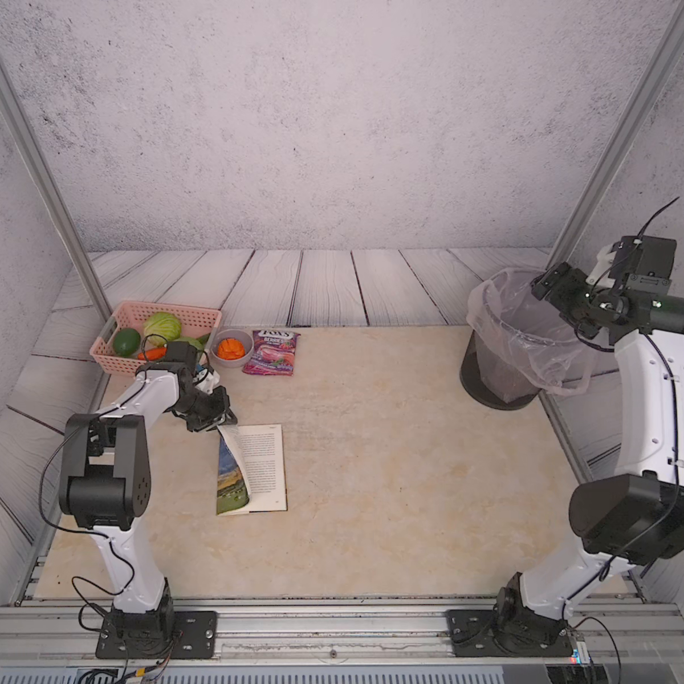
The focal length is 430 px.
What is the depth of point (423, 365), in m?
1.151
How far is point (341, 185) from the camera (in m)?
0.958
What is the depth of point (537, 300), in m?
0.712
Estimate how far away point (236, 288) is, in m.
1.167
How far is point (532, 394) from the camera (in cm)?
103.4
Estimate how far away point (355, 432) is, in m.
1.013
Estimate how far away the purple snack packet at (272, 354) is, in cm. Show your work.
Real size ≈ 12.4 cm
Edges: (250, 349), (295, 358)
Apparent size = √((295 - 250)² + (358 - 349)²) = 46 px
Depth = focal length · real size / apparent size = 430 · 12.4 / 46 = 115.9 cm
